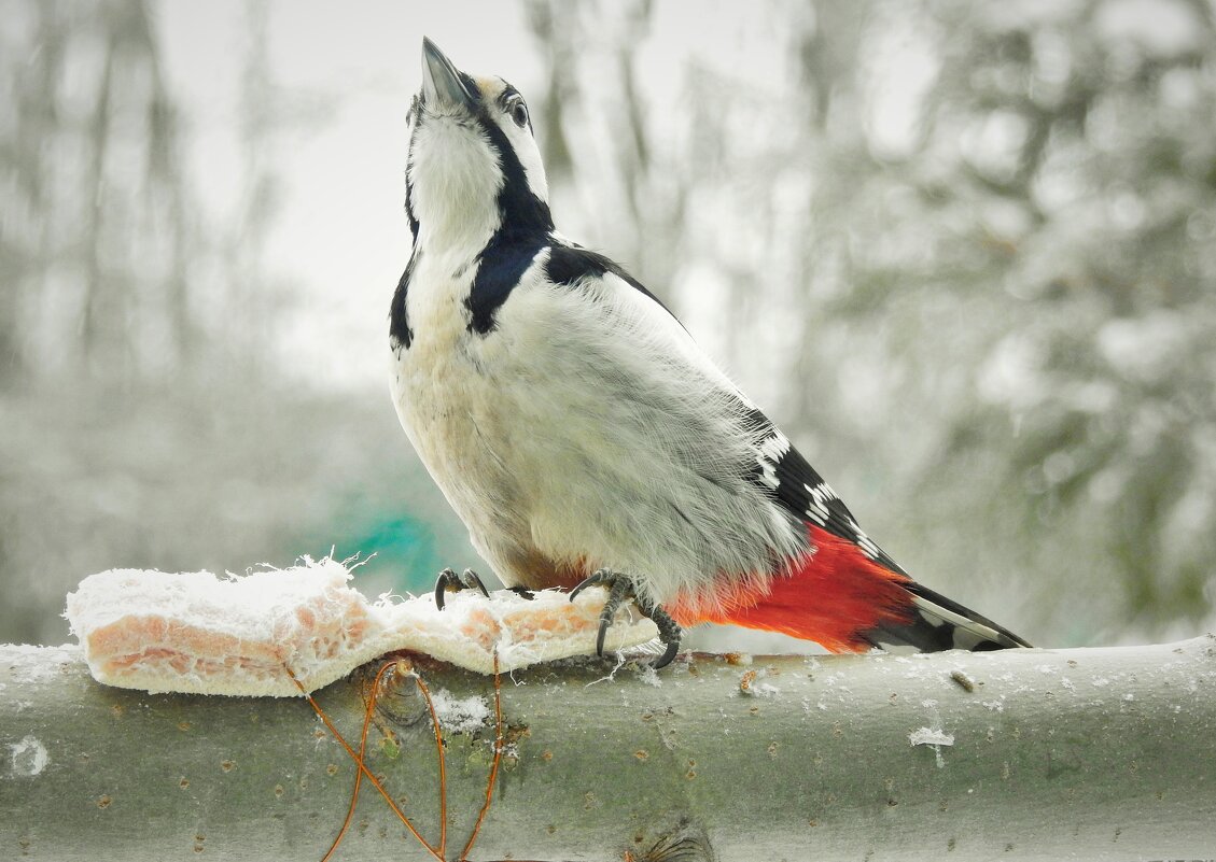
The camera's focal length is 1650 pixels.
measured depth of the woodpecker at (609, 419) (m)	0.408
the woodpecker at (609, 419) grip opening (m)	0.090
